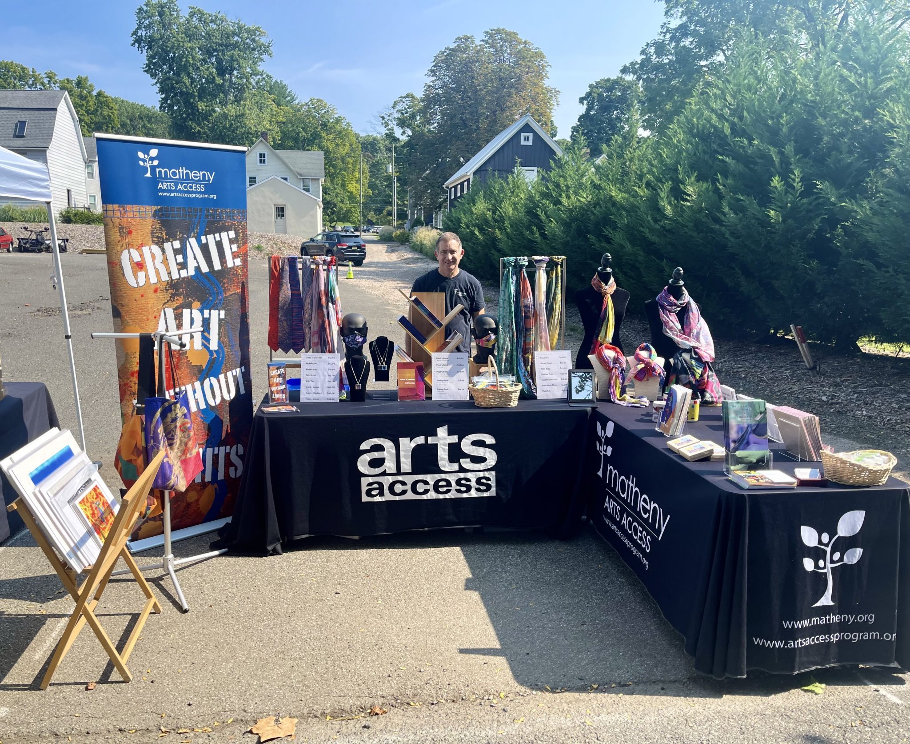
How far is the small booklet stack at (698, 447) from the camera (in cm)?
347.3
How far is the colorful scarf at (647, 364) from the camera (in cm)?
466.0
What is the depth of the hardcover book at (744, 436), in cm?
325.8
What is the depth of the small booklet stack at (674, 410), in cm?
376.2
